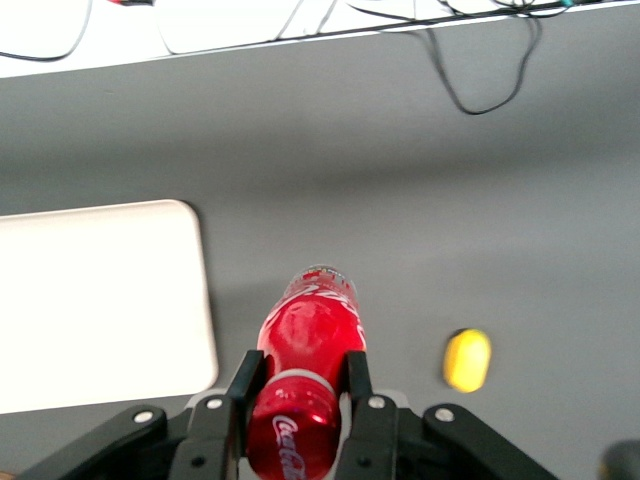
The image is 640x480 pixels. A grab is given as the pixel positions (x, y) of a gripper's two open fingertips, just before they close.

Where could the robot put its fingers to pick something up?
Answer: [[439, 356], [488, 360]]

